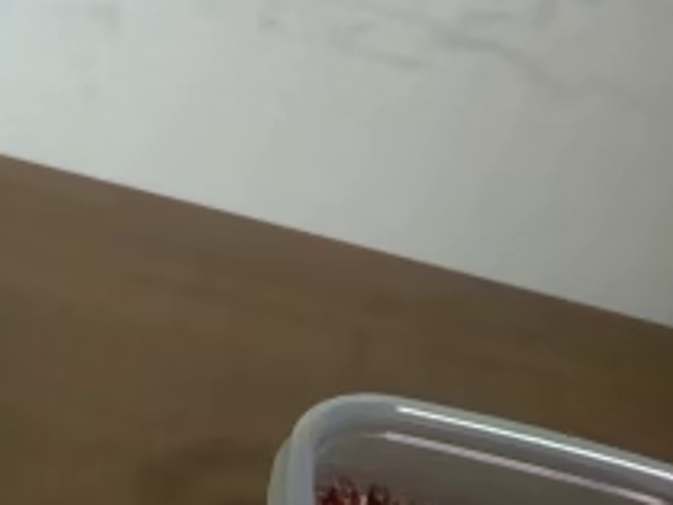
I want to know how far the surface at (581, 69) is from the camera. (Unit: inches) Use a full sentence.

Relative to the camera, the surface at (581, 69) sits at a depth of 24 inches.

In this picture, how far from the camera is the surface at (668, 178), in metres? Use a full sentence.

The distance between the lens and the surface at (668, 178) is 0.64 metres.

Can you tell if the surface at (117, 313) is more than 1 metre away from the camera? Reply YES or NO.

NO.

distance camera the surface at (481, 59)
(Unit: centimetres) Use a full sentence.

The camera is separated from the surface at (481, 59) by 60 centimetres.

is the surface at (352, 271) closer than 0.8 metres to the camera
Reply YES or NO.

YES.

